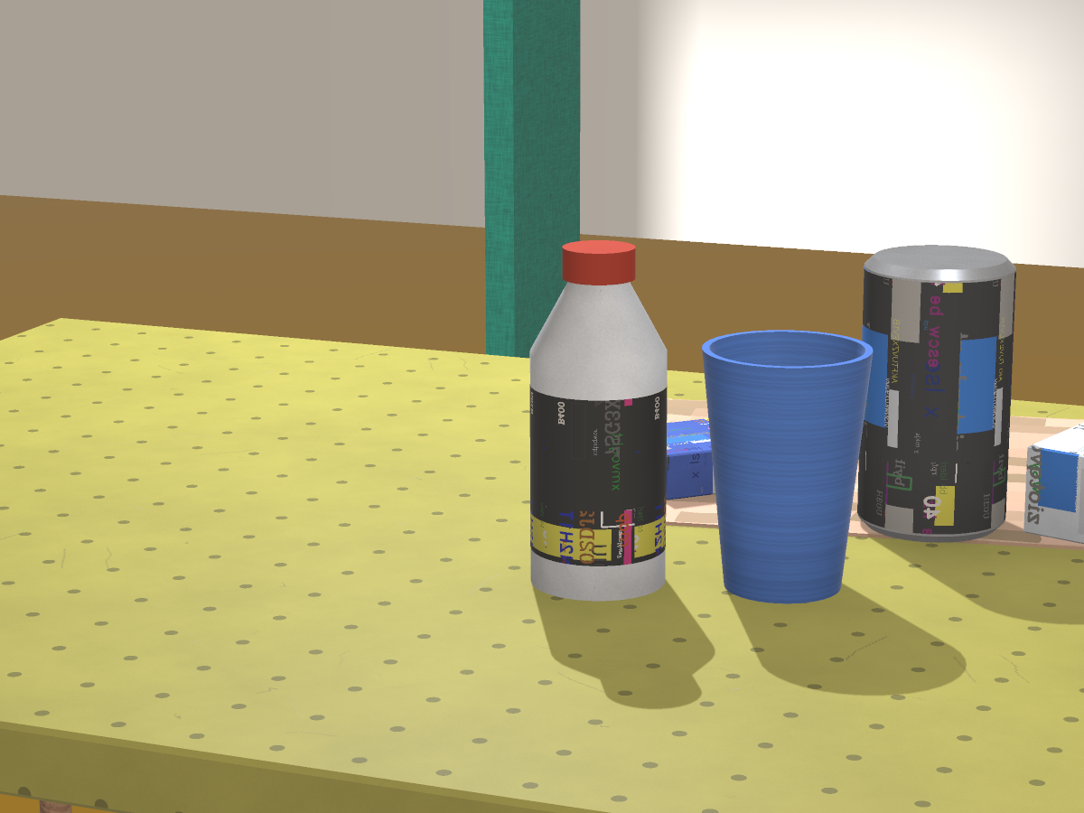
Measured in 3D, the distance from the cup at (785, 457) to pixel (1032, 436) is 31.3 centimetres.
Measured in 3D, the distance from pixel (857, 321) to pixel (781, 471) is 416.6 centimetres.
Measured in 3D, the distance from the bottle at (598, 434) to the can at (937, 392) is 16.4 centimetres.
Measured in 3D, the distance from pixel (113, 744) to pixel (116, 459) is 38.3 centimetres.
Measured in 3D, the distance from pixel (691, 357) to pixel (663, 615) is 383.0 centimetres.
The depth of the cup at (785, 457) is 105.1 centimetres.
